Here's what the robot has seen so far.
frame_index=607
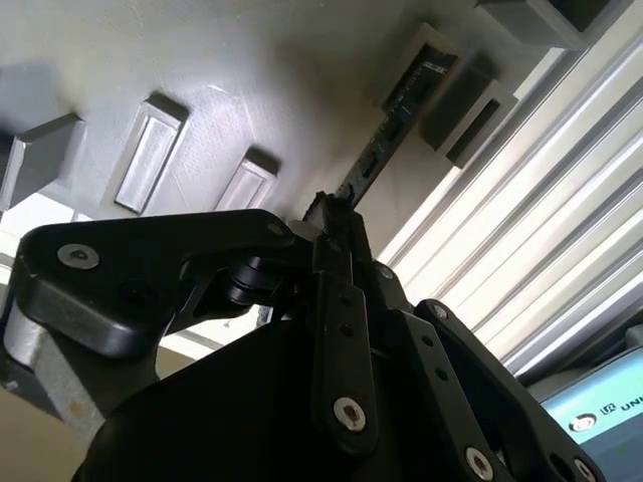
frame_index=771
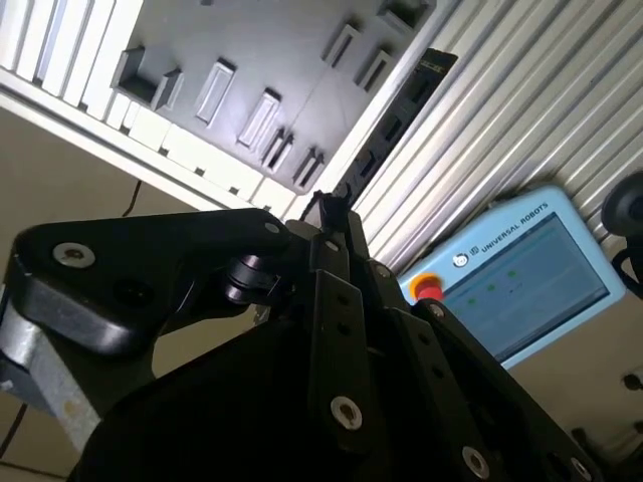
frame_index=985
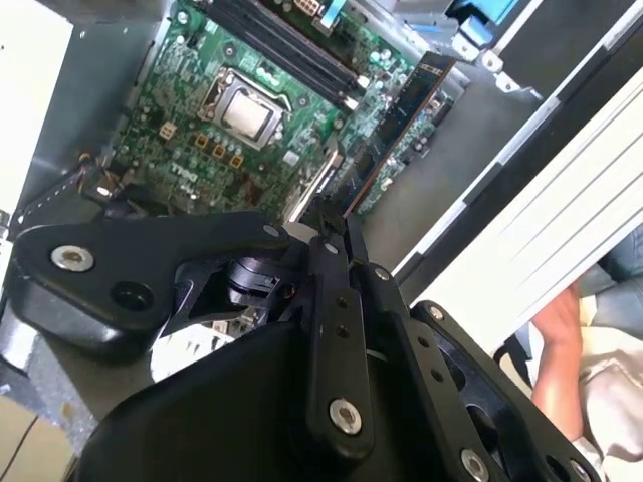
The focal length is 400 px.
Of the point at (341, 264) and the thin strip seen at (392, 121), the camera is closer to the point at (341, 264).
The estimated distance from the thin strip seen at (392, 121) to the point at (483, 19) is 11.5 centimeters.
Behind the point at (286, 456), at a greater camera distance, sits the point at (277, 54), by 27.7 centimeters.
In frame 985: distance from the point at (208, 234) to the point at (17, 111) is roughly 20.6 centimeters
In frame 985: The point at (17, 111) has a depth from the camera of 22.2 centimeters.
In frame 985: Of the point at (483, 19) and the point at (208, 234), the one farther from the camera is the point at (483, 19).
